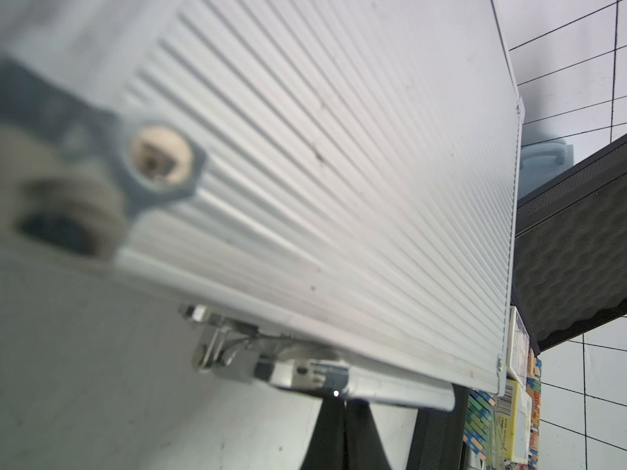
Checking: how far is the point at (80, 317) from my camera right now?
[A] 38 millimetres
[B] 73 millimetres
B

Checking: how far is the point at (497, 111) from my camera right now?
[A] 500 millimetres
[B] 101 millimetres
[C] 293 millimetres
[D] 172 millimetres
D

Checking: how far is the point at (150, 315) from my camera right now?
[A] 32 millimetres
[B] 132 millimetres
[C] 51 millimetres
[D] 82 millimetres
D

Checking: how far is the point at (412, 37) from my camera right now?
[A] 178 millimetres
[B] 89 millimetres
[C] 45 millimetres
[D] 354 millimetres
B

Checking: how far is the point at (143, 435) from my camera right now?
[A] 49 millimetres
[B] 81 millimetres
B

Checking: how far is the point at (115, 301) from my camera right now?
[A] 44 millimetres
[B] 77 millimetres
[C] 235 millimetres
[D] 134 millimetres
B

